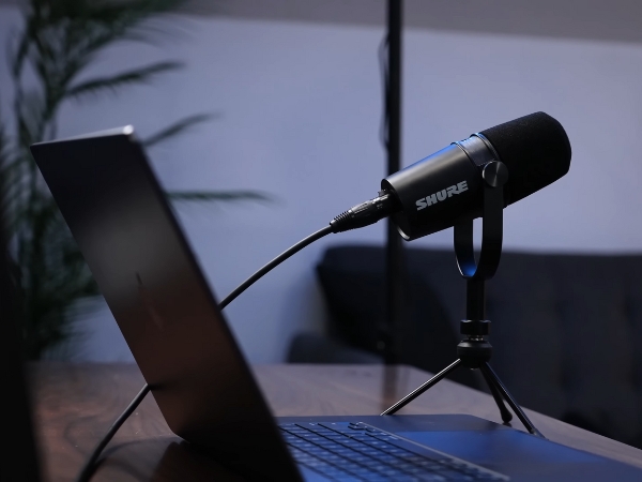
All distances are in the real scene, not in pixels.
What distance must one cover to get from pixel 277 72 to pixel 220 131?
0.23m

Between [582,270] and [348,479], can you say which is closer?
[348,479]

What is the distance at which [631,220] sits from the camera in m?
2.59

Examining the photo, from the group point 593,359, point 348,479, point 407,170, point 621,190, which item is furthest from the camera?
point 621,190

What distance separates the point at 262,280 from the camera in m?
2.35

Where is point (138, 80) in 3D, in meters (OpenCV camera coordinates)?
(-0.45, -0.40, 2.13)

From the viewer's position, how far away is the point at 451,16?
2440 mm

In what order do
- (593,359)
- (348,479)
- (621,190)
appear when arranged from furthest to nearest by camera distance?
(621,190) → (593,359) → (348,479)

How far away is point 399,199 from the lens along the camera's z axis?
0.78 metres

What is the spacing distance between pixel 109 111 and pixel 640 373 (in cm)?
154

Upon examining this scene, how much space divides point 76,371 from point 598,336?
1.43 meters

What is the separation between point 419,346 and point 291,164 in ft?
2.07

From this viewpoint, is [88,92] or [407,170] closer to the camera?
[407,170]

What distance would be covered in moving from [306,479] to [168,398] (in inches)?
7.7

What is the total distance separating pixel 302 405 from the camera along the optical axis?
96 cm

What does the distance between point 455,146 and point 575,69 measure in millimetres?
1886

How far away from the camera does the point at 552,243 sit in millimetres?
2532

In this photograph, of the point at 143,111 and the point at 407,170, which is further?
the point at 143,111

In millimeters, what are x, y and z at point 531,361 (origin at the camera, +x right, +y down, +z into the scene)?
(527, 302, 2136)

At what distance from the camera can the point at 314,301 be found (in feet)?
7.82

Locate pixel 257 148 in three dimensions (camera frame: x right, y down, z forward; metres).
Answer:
(-0.17, -0.25, 2.32)

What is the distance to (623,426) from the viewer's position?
2.14m

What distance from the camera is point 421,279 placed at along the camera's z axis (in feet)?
6.98
